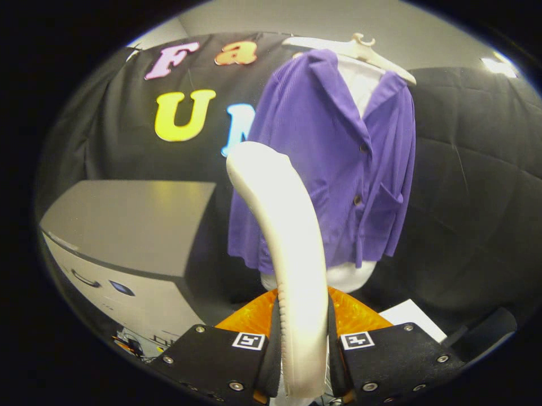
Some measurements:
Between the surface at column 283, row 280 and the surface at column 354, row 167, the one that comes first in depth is the surface at column 283, row 280.
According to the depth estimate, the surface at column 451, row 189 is 42.4 centimeters from the camera.
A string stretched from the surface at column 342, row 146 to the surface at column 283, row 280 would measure 25.8 centimeters.
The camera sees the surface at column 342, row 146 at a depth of 27.4 centimeters.
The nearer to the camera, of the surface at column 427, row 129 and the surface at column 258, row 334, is the surface at column 258, row 334.
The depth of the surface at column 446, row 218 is 44.2 centimeters.
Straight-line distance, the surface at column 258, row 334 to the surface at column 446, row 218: 73.4 centimeters.
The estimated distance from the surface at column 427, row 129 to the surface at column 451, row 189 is 31.7 centimeters.
